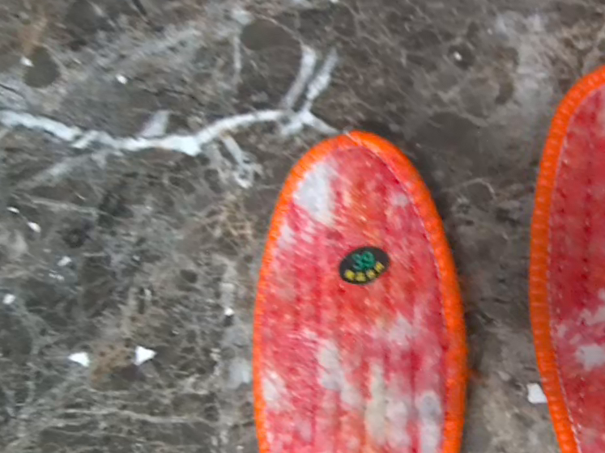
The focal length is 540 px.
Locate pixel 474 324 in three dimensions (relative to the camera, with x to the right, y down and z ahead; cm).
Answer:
(5.9, 3.2, 18.0)

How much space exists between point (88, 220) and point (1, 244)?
0.042m

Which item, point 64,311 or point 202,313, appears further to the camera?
point 64,311

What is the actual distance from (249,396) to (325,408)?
0.040 meters

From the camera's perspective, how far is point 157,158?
24.1 cm

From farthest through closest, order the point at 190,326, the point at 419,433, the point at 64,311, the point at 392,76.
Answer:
the point at 64,311 > the point at 190,326 > the point at 392,76 > the point at 419,433

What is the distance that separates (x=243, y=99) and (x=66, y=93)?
79 millimetres

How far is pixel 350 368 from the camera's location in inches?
7.14

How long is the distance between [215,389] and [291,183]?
78mm

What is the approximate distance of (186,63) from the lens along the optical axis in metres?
0.241

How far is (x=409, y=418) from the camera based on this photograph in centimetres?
16.6

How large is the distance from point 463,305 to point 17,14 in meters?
0.221

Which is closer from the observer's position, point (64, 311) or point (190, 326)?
point (190, 326)

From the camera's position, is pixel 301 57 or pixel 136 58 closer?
pixel 301 57

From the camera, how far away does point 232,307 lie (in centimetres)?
21.9

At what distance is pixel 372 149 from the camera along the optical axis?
195 mm

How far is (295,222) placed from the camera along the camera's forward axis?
0.204 meters

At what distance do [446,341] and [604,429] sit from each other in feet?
0.183

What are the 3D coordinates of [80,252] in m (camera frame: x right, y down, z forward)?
(-0.084, 0.012, 0.249)

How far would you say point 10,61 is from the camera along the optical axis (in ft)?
0.908

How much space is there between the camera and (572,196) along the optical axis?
0.537 feet

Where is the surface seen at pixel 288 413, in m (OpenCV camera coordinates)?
(-0.004, 0.060, 0.188)

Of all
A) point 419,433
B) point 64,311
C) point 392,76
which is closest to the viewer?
point 419,433
